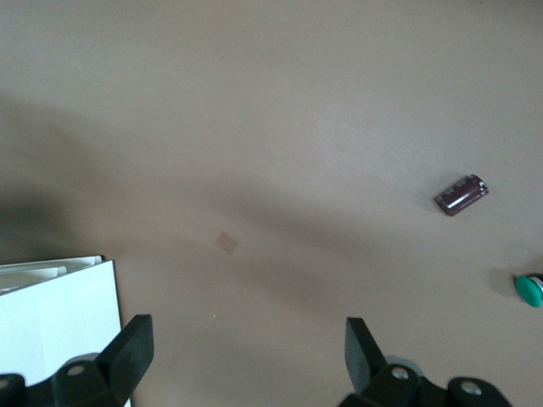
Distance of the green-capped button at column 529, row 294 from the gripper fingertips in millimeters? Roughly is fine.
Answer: Around 398 mm to the green-capped button at column 529, row 294.
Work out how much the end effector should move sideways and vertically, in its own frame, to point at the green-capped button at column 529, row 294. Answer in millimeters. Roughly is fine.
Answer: It's 322 mm right and 76 mm down.
